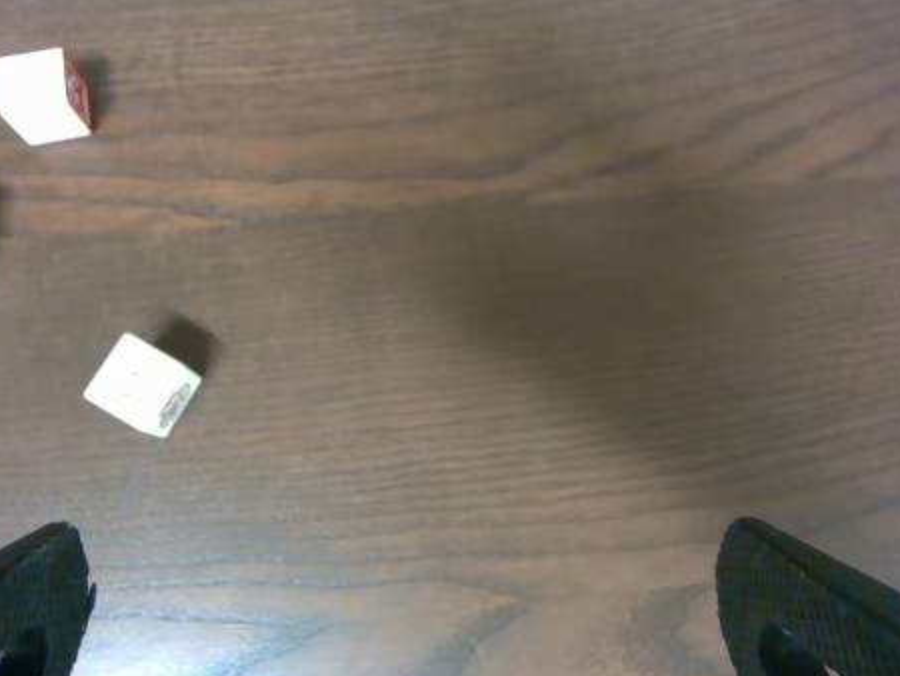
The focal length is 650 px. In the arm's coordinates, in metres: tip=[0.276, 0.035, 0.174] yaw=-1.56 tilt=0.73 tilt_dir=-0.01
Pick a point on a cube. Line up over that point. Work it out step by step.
Cube: at (143, 389)
Going straight down, the gripper lands at: (386, 548)
Error right in the picture ≈ -0.097 m
Error up in the picture ≈ 0.060 m
Picture right, in the arm's axes = (cos(yaw), sin(yaw)) = (cos(-1.56), sin(-1.56)) = (0.011, -1.000)
Picture up, in the arm's axes = (-sin(yaw), cos(yaw)) = (1.000, 0.011)
Move = error right × picture right + error up × picture up = -0.097 × (0.011, -1.000) + 0.060 × (1.000, 0.011) = (0.059, 0.098) m
Goal = tip + move = (0.276, 0.035) + (0.059, 0.098) = (0.335, 0.133) m
Length of the move = √(0.059² + 0.098²) = 0.114 m
Already lined up (within 0.02 m)? 0.114 ≥ 0.02, so no
